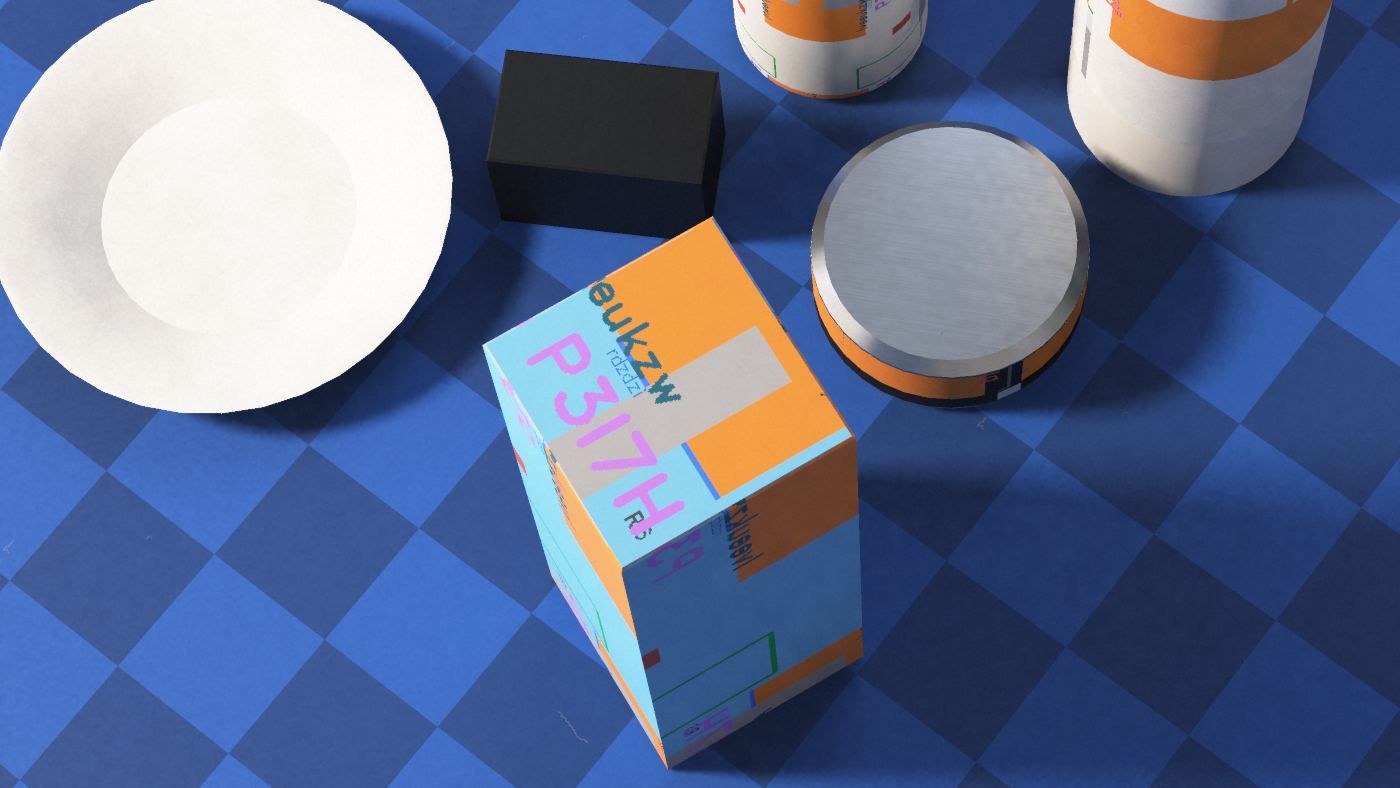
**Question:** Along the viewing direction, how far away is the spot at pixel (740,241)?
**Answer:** Approx. 44.1 inches.

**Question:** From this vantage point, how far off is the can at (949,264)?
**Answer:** Approx. 42.4 inches.

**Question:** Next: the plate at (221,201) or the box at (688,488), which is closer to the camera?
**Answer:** The box.

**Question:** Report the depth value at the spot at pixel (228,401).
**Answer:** Approx. 42.9 inches.

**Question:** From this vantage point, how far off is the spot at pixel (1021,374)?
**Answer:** Approx. 42.5 inches.

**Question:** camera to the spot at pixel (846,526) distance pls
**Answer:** Approx. 37.3 inches.

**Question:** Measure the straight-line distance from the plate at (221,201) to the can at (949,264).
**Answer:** Approx. 9.3 inches.

